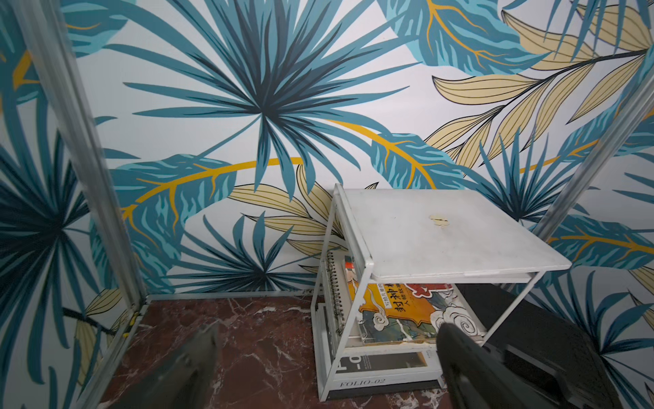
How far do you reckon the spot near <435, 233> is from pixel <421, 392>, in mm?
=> 392 millimetres.
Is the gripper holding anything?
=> No, the gripper does not appear to be holding anything.
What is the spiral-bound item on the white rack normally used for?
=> Reading or writing
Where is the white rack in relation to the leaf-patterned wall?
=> In front of the wall
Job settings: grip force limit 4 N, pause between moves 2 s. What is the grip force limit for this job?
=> The grip force limit is 4 N.
